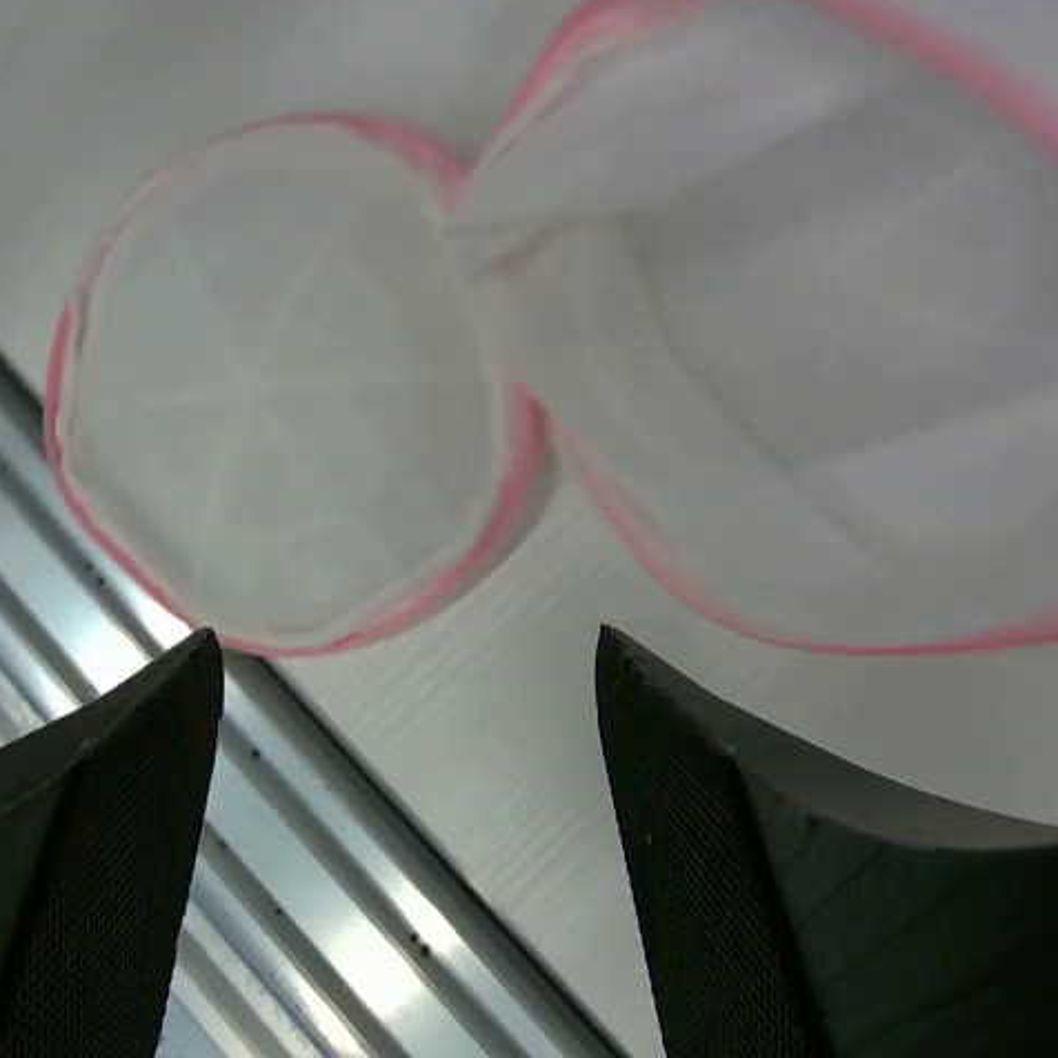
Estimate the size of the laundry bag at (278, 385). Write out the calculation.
Actual size ≈ 16.1 cm
Endpoints: (204, 148), (359, 642)
Size in the image = √((359 − 204)² + (642 − 148)²) = 518 px
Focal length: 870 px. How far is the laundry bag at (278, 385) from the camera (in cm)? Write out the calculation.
Distance from the camera = focal length × actual size ÷ size in the image = 870 × 16.1 ÷ 518 = 27.0 cm
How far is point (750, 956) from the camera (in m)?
0.081
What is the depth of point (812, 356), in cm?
23.1
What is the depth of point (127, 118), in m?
0.277
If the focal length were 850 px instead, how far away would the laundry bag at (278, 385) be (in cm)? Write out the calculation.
Distance from the camera = focal length × actual size ÷ size in the image = 850 × 16.1 ÷ 518 = 26.4 cm
